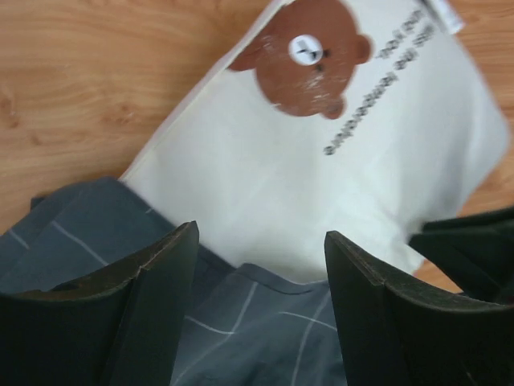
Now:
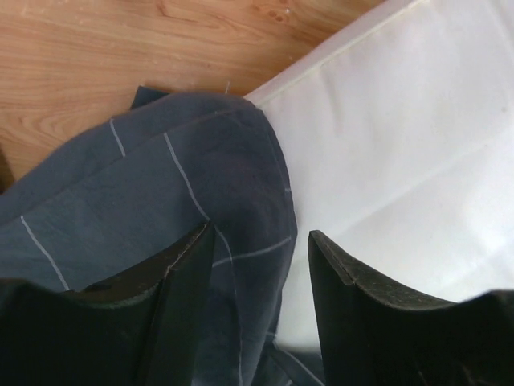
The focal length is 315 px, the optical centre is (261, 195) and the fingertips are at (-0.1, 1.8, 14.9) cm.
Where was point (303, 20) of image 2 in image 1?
[144, 116]
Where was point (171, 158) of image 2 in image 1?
[62, 234]
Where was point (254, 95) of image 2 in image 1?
[122, 175]
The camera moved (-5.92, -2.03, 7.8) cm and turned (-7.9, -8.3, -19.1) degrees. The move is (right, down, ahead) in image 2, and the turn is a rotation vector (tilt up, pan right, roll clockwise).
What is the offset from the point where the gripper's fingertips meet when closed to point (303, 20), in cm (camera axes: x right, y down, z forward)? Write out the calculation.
Match in image 1: (144, 116)
Lens distortion: small
Without the rotation = (144, 116) rotated by (7.9, 8.3, 19.1) degrees = (228, 45)
Shift in x = 228 − 303 = -75 px
Pixels from centre = 228 − 261 = -33 px
Depth = (focal length × move right − pixels from centre × move ahead) ÷ shift = (315 × (-5.92) − (-33) × 7.8) ÷ (-75) = (-1864.8 − (-257.4)) ÷ (-75) = -1607.4 ÷ (-75) = 21.4 cm
Right of the camera ≈ 2.8 cm
Down from the camera ≈ -12.1 cm
Offset = (right, down, depth) − fingertips = (2.8, -12.1, 21.4) − (-0.1, 1.8, 14.9) = (2.9, -13.9, 6.5) cm
Between the fingers? no
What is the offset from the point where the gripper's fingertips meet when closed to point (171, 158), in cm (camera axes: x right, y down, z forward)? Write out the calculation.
Match in image 1: (62, 234)
Lens distortion: too large to triangulate
Depth ≈ 16.0 cm
Right of the camera = (x − centre x) × depth ÷ focal length = (171 − 261) × 16.0 ÷ 315 = -4.6 cm
Down from the camera = (y − centre y) × depth ÷ focal length = (158 − 195) × 16.0 ÷ 315 = -1.9 cm
Offset = (right, down, depth) − fingertips = (-4.6, -1.9, 16.0) − (-0.1, 1.8, 14.9) = (-4.5, -3.7, 1.1) cm
Between the fingers? no
